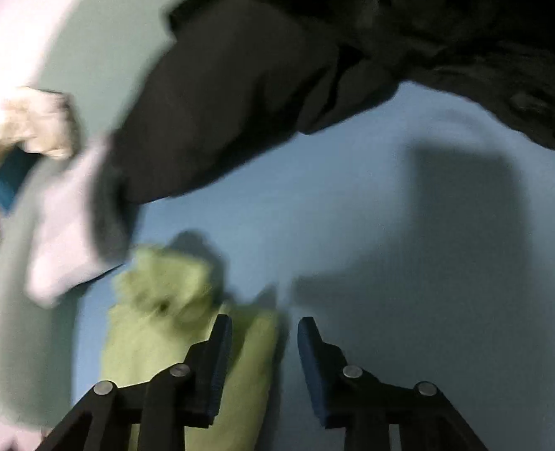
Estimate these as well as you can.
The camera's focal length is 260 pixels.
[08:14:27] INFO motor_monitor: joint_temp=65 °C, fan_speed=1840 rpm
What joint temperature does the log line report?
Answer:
65 °C
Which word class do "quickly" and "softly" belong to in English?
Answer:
Adverbs
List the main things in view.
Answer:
Black, yellow and grey cloths, blue surface, gripper fingers
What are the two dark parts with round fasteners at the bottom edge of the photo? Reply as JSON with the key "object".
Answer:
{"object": "gripper fingers"}
How far away does point (200,372) sit from the point where this was shot? No need to be exact.
Answer:
~8 cm
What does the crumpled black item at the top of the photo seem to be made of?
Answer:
Fabric
